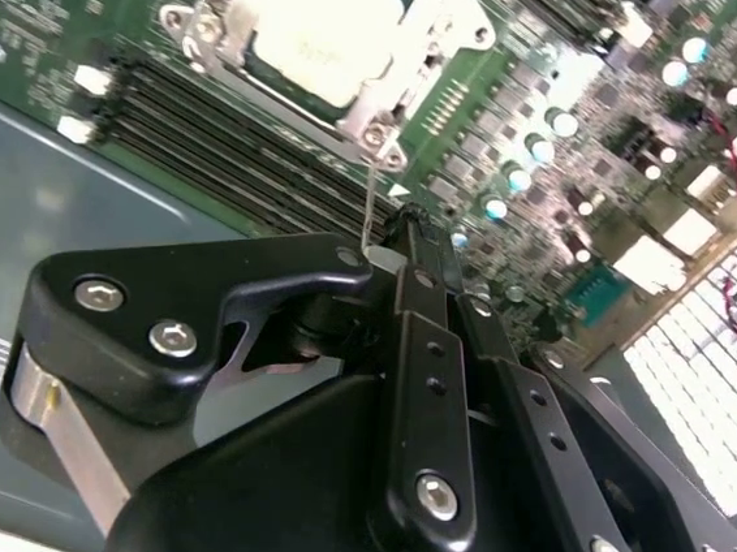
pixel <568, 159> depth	208 mm
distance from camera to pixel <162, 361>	71 mm
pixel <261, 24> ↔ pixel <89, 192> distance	97 mm
